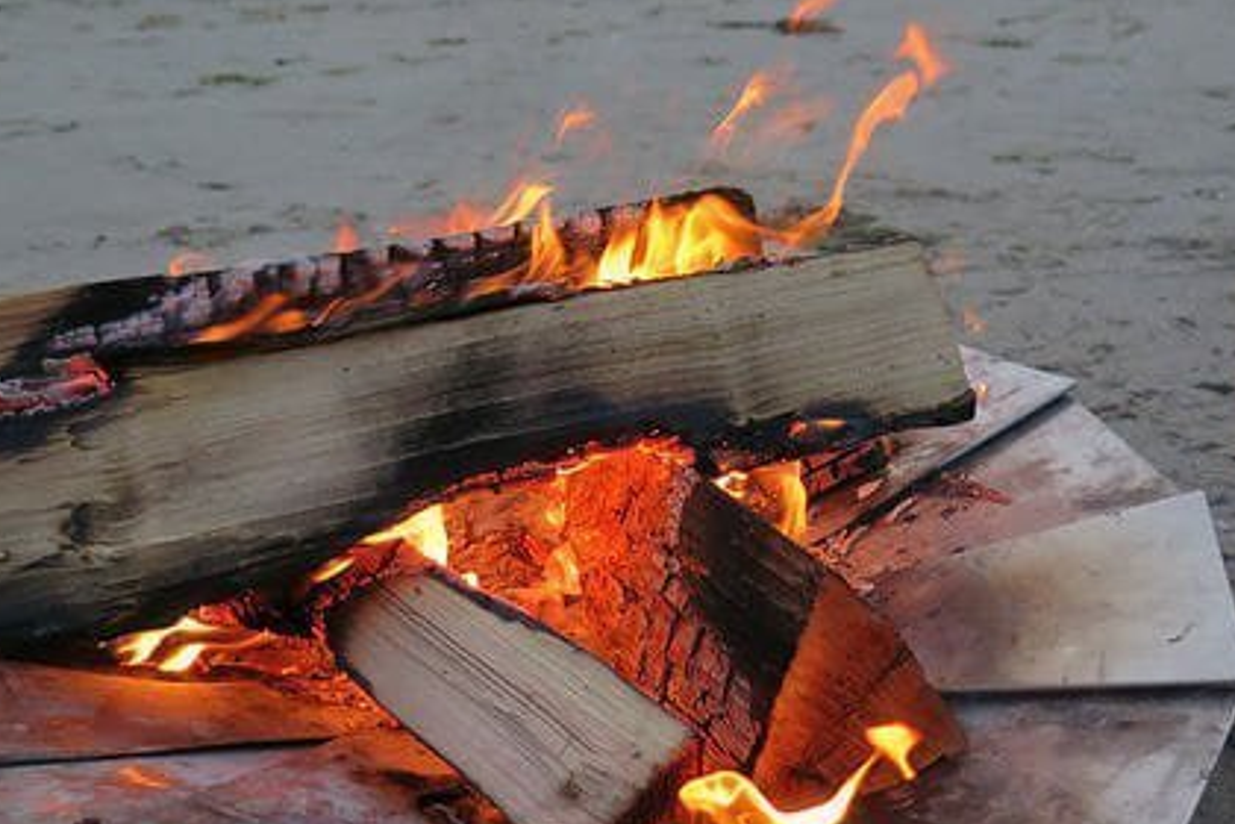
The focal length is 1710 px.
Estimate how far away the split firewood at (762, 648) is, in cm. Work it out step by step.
Edges: (614, 454), (921, 766)
Physical size ≈ 16.3 cm
Size in the image = √((921 − 614)² + (766 − 454)²) = 438 px
Depth = focal length × physical size / size in the image = 1710 × 16.3 / 438 = 63.6 cm
